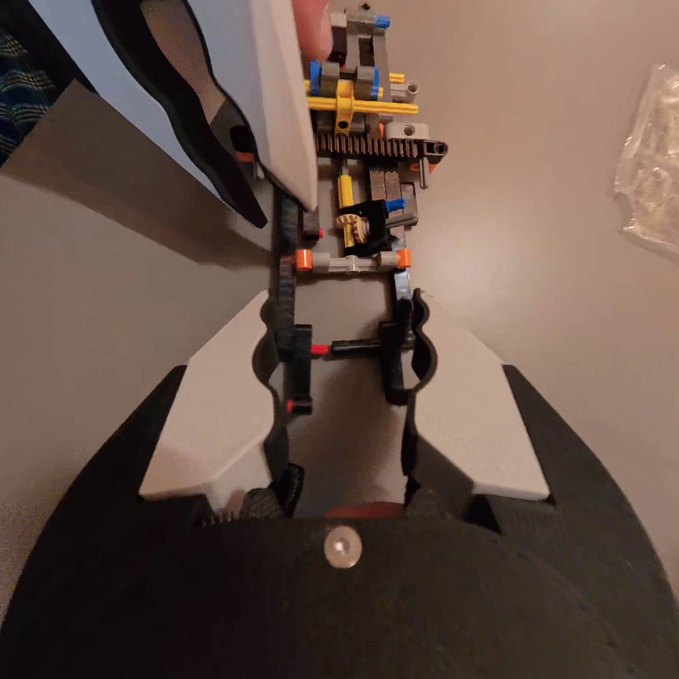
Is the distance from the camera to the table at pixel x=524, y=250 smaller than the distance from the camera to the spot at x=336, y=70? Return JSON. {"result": false}
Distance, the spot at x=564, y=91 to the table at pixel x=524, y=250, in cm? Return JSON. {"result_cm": 10.4}
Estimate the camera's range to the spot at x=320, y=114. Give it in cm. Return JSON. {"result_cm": 15.0}
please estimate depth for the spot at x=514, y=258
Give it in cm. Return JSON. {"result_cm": 17.2}
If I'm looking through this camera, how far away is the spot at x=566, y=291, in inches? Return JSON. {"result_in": 6.8}
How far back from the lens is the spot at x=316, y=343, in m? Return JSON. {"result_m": 0.160}
